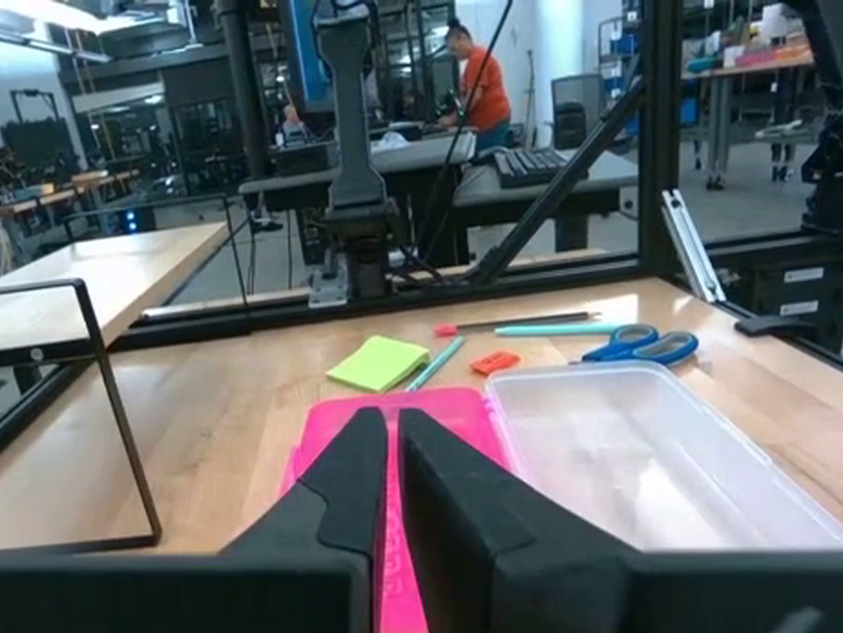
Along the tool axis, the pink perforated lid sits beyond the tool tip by 31 cm.
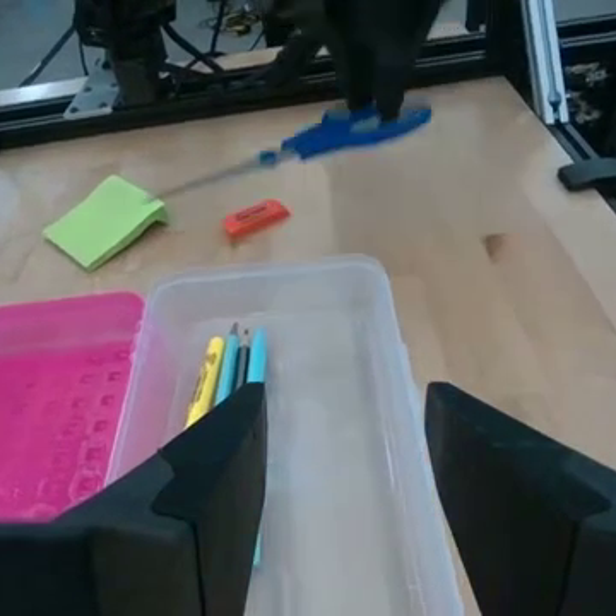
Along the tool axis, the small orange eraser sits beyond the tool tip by 31 cm.
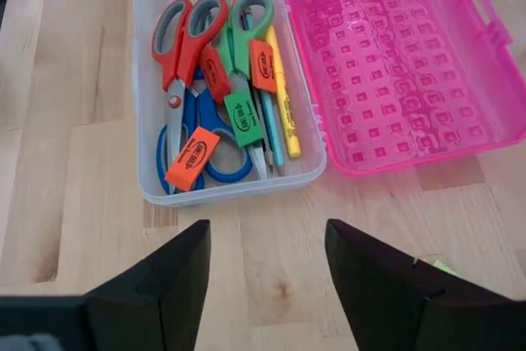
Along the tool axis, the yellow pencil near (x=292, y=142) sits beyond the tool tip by 14 cm.
